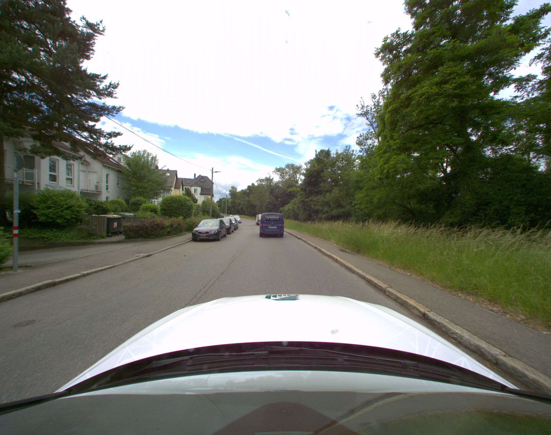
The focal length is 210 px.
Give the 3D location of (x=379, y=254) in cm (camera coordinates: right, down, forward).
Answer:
(340, 129, 699)

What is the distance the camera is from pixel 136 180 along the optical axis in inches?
1102

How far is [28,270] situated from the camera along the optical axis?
5.44 meters

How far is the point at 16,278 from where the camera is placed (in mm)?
4830

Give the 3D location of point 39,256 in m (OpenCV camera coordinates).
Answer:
(-9.96, 1.63, 8.55)

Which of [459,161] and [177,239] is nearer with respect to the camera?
[459,161]

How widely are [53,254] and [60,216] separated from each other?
359cm

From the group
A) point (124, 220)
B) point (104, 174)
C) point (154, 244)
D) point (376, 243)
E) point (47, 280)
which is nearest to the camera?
point (47, 280)

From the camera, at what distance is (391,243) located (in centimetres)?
740

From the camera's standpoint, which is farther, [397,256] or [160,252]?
[160,252]

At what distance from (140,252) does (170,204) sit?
11.1 metres

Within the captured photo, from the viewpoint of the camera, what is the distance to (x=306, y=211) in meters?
29.0

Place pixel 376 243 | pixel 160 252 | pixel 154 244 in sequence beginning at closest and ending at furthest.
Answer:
pixel 376 243
pixel 160 252
pixel 154 244

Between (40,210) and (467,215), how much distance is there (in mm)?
21464

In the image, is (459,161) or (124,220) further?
(124,220)

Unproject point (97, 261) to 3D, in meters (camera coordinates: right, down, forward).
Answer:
(-6.05, 1.48, 6.87)

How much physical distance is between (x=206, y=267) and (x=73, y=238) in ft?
33.1

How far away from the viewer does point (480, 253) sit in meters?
5.87

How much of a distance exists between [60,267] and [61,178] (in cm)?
1883

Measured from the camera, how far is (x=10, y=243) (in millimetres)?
5714

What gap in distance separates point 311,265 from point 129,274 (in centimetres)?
531

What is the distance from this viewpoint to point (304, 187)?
28.2 meters

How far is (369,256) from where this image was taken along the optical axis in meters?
7.47
